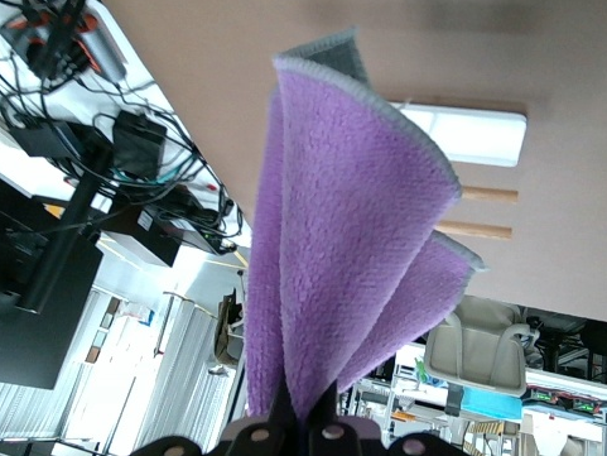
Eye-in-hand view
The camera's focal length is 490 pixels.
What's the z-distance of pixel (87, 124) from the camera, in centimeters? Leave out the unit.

85.0

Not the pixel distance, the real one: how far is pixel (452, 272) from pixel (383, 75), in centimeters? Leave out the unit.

37.6

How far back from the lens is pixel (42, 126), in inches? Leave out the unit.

33.5

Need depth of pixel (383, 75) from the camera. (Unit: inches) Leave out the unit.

20.5

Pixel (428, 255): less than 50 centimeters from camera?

yes

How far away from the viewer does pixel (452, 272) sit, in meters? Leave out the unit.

0.194

